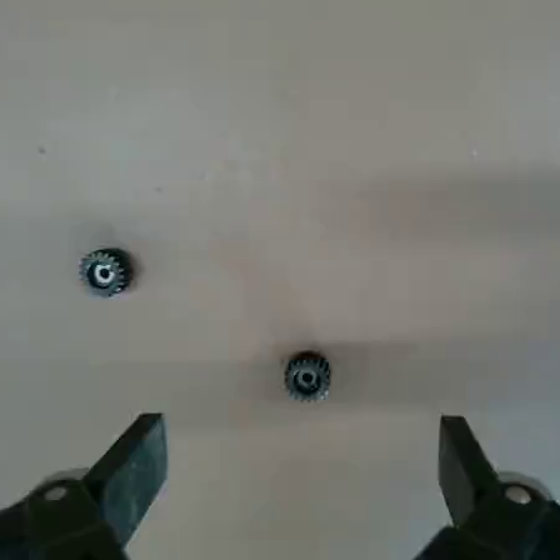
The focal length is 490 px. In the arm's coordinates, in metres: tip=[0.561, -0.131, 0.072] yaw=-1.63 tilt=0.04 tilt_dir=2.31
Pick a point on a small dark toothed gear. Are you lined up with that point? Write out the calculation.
Small dark toothed gear: pixel (308, 373)
Spot straight below the gripper: (320, 347)
Gap right in the image ≈ -0.006 m
Gap up in the image ≈ -0.011 m
Image right, in the arm's axes = (cos(yaw), sin(yaw)) = (cos(-1.63), sin(-1.63)) = (-0.059, -0.998)
Image up, in the arm's axes = (-sin(yaw), cos(yaw)) = (0.998, -0.059)
Move = gap right × image right + gap up × image up = -0.006 × (-0.059, -0.998) + (-0.011) × (0.998, -0.059) = (-0.011, 0.007) m
Goal = tip + move = (0.561, -0.131) + (-0.011, 0.007) = (0.550, -0.124) m
Distance to move = √((-0.011)² + 0.007²) = 0.013 m
Lined up (within 0.02 m)? 0.013 < 0.02, so yes
